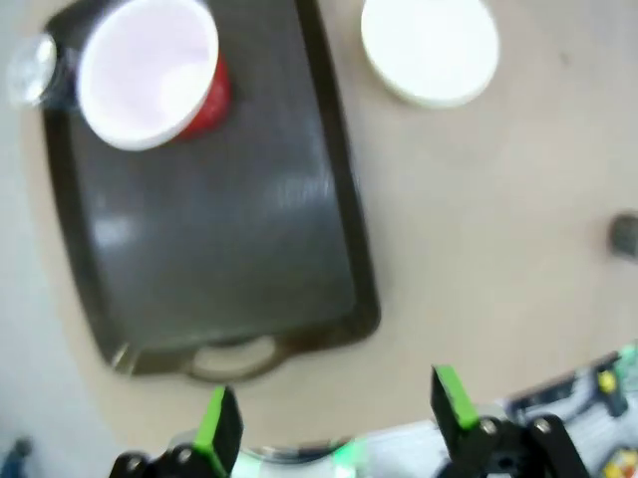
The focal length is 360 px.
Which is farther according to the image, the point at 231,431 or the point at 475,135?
the point at 475,135

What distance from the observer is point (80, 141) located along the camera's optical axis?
296mm

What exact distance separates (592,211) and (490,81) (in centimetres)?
18.1

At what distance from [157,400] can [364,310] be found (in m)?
0.253

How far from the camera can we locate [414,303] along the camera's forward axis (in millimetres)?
329

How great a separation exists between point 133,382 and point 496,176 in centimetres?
43.5

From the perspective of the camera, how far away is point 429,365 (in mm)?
341

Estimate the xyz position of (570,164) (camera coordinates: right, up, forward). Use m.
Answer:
(0.259, 0.082, 0.303)

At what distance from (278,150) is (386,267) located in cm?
14.0

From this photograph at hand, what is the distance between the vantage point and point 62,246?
0.318 metres

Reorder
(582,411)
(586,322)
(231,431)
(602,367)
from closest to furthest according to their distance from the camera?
(231,431), (586,322), (602,367), (582,411)

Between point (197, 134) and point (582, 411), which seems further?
point (582, 411)

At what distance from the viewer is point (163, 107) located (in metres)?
0.191

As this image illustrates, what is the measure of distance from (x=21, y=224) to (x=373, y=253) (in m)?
0.389

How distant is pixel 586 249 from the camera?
0.319 m

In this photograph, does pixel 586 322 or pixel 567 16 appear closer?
pixel 567 16

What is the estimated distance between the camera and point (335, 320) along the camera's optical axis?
330 mm

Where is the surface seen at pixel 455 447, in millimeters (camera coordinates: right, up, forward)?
(40, -60, 90)

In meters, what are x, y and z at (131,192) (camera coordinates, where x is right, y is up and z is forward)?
(-0.176, 0.049, 0.306)

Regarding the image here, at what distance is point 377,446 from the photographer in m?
0.520

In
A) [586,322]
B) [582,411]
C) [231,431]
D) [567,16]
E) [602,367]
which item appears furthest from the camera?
[582,411]

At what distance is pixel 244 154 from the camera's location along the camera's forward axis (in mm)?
301

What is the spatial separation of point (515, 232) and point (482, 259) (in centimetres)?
4.4
